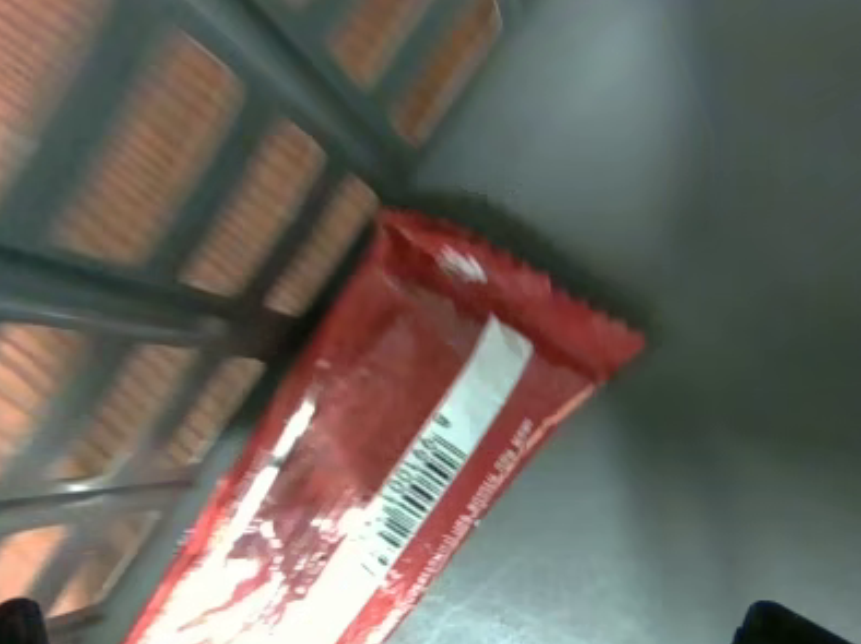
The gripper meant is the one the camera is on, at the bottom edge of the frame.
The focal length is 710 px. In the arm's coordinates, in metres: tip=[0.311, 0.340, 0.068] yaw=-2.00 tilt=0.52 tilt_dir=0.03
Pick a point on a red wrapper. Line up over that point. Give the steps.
Red wrapper: pixel (457, 356)
Spot straight below the gripper: (431, 574)
Gap right in the picture ≈ 0.005 m
Gap up in the picture ≈ 0.040 m
Picture right, in the arm's axes = (cos(yaw), sin(yaw)) = (cos(-2.00), sin(-2.00)) = (-0.416, -0.909)
Picture up, in the arm's axes = (-sin(yaw), cos(yaw)) = (0.909, -0.416)
Move = gap right × picture right + gap up × picture up = 0.005 × (-0.416, -0.909) + 0.040 × (0.909, -0.416) = (0.034, -0.021) m
Goal = tip + move = (0.311, 0.340) + (0.034, -0.021) = (0.345, 0.319) m
Distance to move = √(0.034² + (-0.021)²) = 0.040 m
Lined up before moving (within 0.02 m)? 0.040 ≥ 0.02, so no
